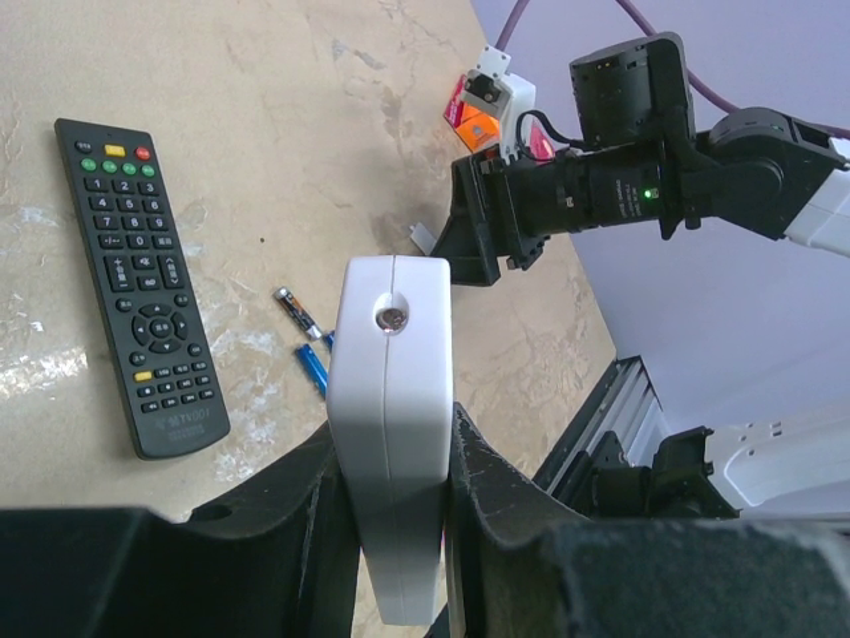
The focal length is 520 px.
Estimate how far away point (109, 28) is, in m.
0.31
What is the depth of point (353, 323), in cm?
8.6
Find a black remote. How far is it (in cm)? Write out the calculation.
Pixel: (175, 408)
Opposite edges: (102, 126), (186, 452)
Apparent span = √((186 - 102)² + (452 - 126)²) = 337 px
Physical span ≈ 18.2 cm
Depth = focal length · physical span / apparent span = 520 · 18.2 / 337 = 28.1 cm
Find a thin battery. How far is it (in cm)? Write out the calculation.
Pixel: (287, 299)
Opposite edges: (279, 290), (319, 338)
Apparent span = √((319 - 279)² + (338 - 290)²) = 62 px
Physical span ≈ 4.3 cm
Depth = focal length · physical span / apparent span = 520 · 4.3 / 62 = 36.1 cm
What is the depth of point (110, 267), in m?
0.26
